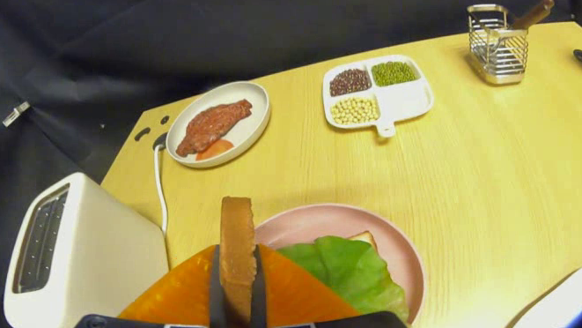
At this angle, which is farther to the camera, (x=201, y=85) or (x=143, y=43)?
(x=201, y=85)

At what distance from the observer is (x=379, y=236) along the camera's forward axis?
0.27 meters

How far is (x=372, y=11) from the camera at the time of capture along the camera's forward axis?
0.46m

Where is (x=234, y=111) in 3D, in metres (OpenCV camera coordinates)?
(-0.096, -0.103, 0.484)

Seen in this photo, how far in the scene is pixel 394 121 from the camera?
36.0 centimetres

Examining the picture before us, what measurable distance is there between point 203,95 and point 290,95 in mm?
178

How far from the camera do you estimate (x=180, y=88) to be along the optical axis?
0.65m

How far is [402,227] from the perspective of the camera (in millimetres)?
278

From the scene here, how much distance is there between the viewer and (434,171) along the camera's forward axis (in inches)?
11.99

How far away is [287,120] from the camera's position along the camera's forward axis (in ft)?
1.50

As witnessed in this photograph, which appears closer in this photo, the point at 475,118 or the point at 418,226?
the point at 418,226

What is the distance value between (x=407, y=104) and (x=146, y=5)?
54.0cm

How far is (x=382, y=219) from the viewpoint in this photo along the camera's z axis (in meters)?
0.26

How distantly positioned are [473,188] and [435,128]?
110 millimetres

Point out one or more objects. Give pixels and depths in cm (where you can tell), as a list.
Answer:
- table [506,177]
- divided bean dish [377,92]: 39.5 cm
- wire caddy [497,44]

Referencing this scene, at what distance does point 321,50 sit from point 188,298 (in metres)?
0.57

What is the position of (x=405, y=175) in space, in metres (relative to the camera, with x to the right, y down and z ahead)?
(0.133, 0.017, 0.317)

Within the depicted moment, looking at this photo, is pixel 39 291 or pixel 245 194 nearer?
pixel 39 291
